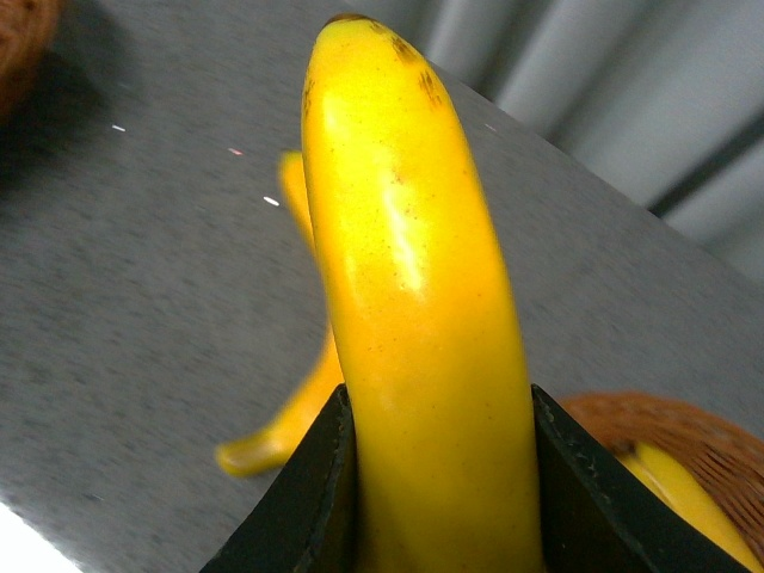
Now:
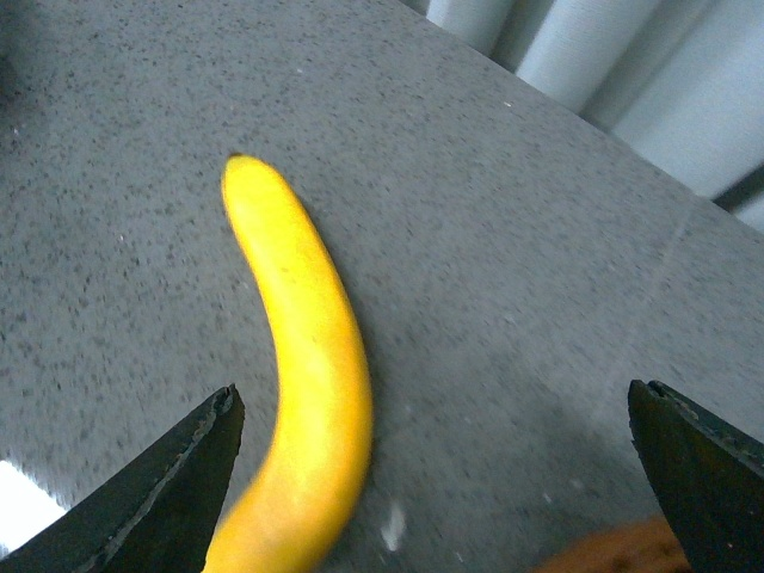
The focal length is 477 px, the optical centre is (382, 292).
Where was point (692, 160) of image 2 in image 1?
[632, 177]
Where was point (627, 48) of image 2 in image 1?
[583, 89]
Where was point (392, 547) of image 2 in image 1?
hidden
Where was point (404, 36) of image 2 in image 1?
hidden
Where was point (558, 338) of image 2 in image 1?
[527, 300]
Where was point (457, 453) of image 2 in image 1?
hidden
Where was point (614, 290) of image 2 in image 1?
[570, 268]
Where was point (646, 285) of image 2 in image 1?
[594, 266]
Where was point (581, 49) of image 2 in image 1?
[549, 88]
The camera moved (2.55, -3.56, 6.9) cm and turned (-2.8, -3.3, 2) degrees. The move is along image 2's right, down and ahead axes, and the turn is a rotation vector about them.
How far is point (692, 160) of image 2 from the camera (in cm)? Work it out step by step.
Match in image 1: (632, 177)
Lens distortion: small
Corrected for the turn = (632, 177) rotated by (2.8, 3.3, -2) degrees = (667, 138)
Shift in x = 667 − 692 = -25 px
Pixels from centre = 667 − 382 = 285 px
Depth = (focal length × move right − pixels from centre × move ahead) ÷ shift = (477 × 2.55 − 285 × 6.9) ÷ (-25) = (1216.35 − 1966.5) ÷ (-25) = -750.15 ÷ (-25) = 30.0 cm
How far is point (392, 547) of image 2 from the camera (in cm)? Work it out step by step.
Match in image 1: hidden, so can't triangulate
Depth by eye ≈ 18.3 cm
